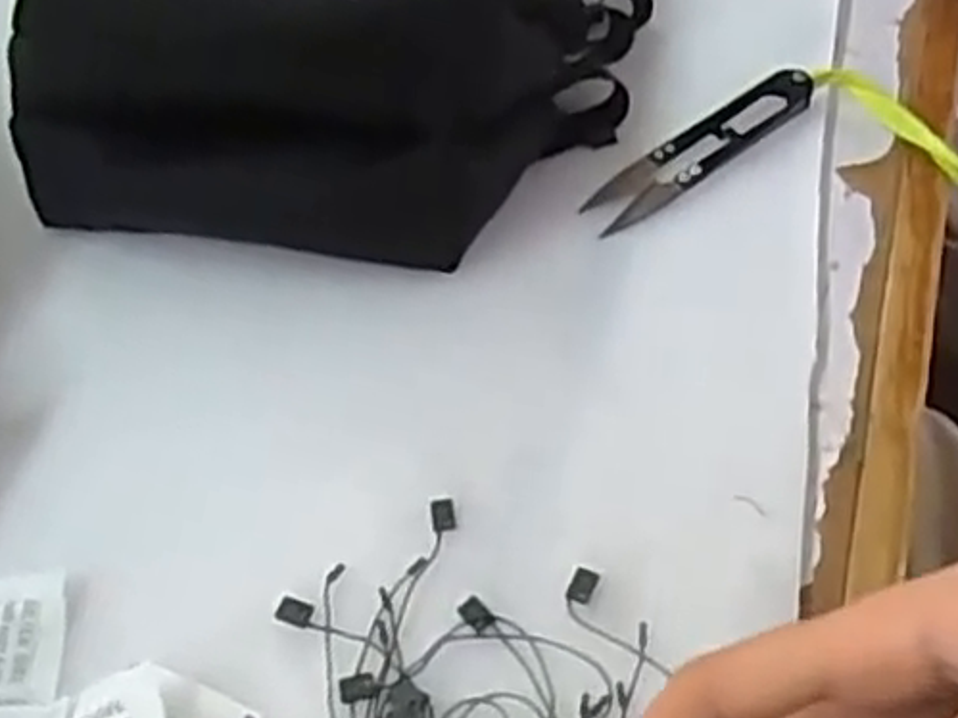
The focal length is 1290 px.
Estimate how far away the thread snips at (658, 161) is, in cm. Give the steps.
Endpoints: (601, 233), (815, 88)
True size ≈ 9.6 cm
Size in pixels = √((815 - 601)² + (233 - 88)²) = 258 px
Distance from the camera = focal length · true size / size in pixels = 1290 · 9.6 / 258 = 48.0 cm
